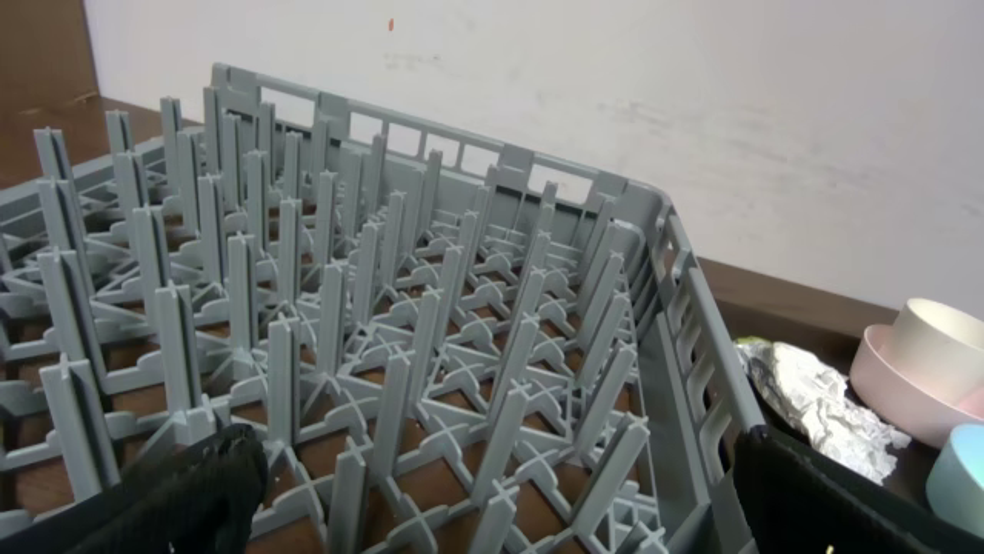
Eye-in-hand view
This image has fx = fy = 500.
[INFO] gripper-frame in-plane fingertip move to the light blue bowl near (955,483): Right: 29.2 centimeters and down: 18.3 centimeters.
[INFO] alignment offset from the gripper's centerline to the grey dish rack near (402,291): Left: 7.5 centimeters and down: 11.6 centimeters.
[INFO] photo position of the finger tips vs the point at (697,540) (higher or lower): Higher.
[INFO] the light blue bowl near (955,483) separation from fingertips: 37.8 centimeters.
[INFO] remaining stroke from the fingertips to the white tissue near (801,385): 23.4 centimeters.
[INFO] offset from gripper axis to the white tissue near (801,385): Right: 23.4 centimeters and down: 16.8 centimeters.
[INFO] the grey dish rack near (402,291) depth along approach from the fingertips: 28.8 centimeters.
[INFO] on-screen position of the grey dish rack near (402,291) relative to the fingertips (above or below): Above.
